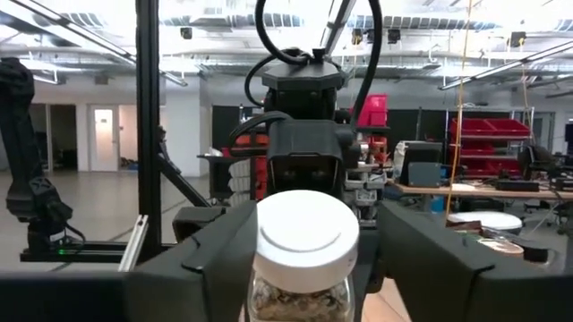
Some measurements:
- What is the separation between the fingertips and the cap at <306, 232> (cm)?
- About 0.8 cm.
